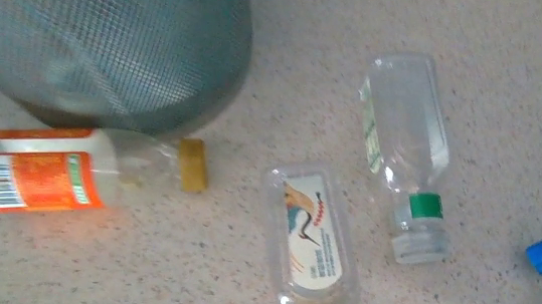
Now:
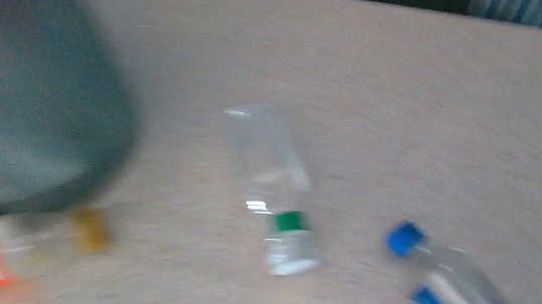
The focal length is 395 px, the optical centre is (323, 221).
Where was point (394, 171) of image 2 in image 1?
[535, 167]
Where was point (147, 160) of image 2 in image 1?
[258, 95]
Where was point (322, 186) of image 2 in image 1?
[452, 167]
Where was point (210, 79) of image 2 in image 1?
[339, 14]
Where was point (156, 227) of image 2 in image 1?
[260, 176]
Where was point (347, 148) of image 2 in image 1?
[485, 130]
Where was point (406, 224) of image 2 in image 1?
out of view
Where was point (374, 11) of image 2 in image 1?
out of view
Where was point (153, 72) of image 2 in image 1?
out of view
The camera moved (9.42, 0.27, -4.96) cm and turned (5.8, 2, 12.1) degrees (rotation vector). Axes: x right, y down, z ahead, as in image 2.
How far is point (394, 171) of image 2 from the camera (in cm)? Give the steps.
Match in image 1: (535, 167)
Lens distortion: small
With the camera's turn undone = (535, 167) rotated by (-5.8, -2, -12.1) degrees = (504, 167)
Disparity in x = 504 - 394 = 110 px
Pixels from centre = 504 - 323 = 181 px
Depth = (focal length * move right - pixels from centre * move ahead) / disparity = (395 * 9.42 - 181 * (-4.96)) / 110 = (3720.9 - (-897.76)) / 110 = 4618.66 / 110 = 42.0 cm
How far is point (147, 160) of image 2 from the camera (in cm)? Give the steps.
Match in image 1: (258, 95)
Lens distortion: small
With the camera's turn undone = (258, 95) rotated by (-5.8, -2, -12.1) degrees = (225, 154)
Disparity in x = 225 - 147 = 78 px
Pixels from centre = 225 - 323 = -98 px
Depth = (focal length * move right - pixels from centre * move ahead) / disparity = (395 * 9.42 - (-98) * (-4.96)) / 78 = (3720.9 - 486.08) / 78 = 3234.82 / 78 = 41.5 cm
